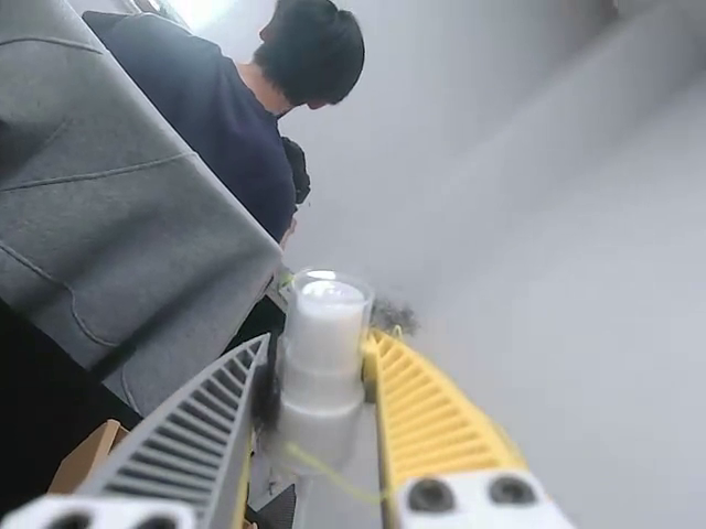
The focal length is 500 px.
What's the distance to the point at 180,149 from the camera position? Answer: 57.7 cm
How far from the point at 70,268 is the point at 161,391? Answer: 18.5 cm
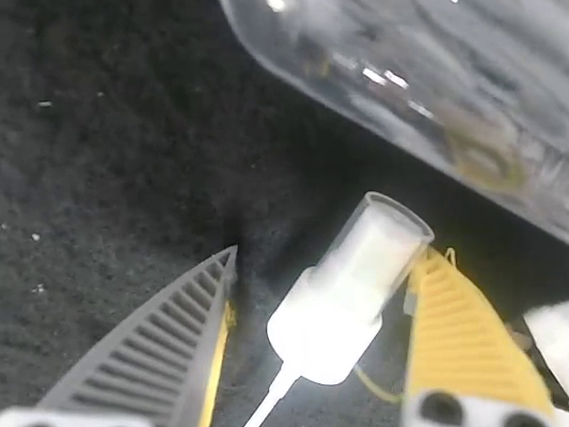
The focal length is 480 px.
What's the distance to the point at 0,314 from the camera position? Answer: 13.6 cm
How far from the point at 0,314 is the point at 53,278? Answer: 2.0 cm
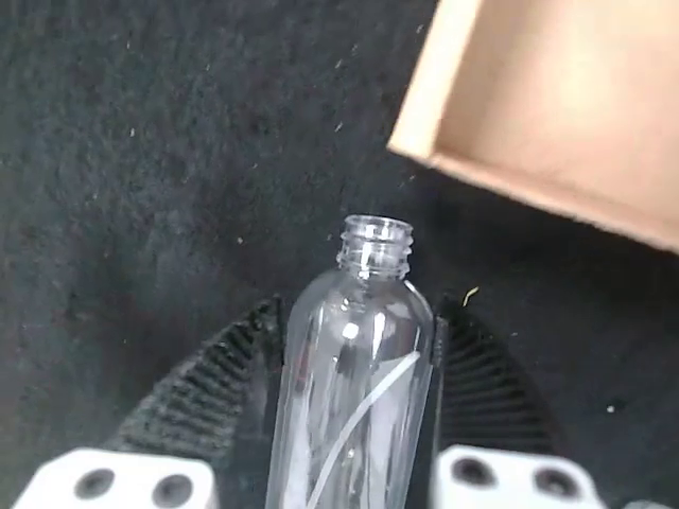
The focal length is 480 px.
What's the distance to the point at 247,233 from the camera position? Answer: 15.5 cm
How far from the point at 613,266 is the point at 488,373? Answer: 6.8 cm
